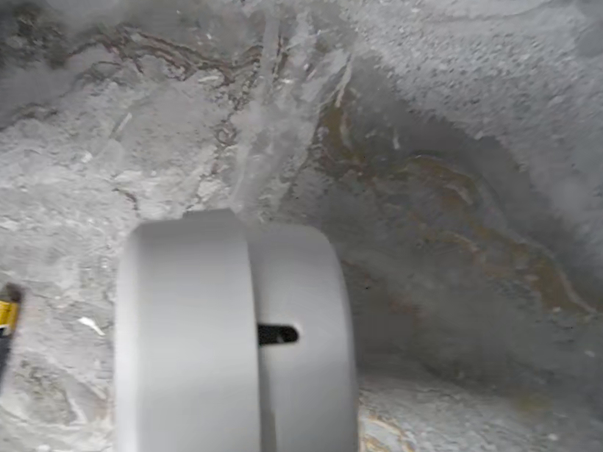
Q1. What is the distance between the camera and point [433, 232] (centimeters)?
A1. Estimated at 20.7 cm.

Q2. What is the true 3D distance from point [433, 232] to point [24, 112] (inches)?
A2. ~8.8 in

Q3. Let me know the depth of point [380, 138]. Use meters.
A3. I'd estimate 0.220 m.

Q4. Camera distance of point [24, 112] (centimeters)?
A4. 26.6 cm or so.

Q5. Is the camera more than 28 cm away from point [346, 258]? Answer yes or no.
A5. No.

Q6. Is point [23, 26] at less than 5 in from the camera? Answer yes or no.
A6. No.

